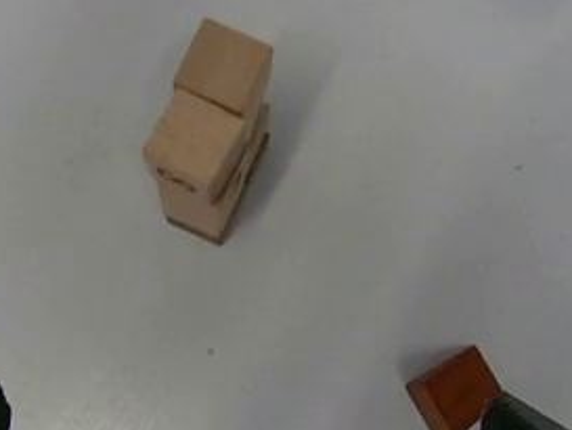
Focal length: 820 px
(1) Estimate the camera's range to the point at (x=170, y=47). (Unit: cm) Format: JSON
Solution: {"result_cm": 43.4}
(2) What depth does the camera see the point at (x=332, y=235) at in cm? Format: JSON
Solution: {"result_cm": 41.6}
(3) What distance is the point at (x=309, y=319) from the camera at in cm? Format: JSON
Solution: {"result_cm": 40.5}
